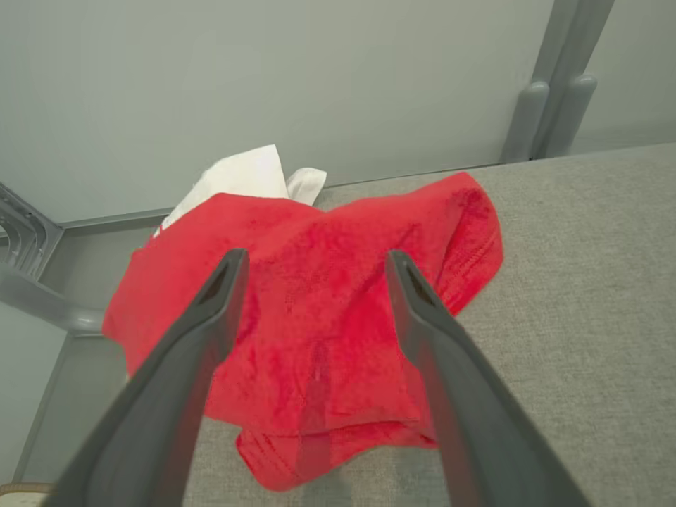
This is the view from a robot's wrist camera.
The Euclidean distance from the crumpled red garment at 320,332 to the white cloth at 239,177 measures 0.125 meters.
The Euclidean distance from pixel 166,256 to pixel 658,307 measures 0.264 meters.
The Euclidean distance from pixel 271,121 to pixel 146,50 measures 0.195 meters.
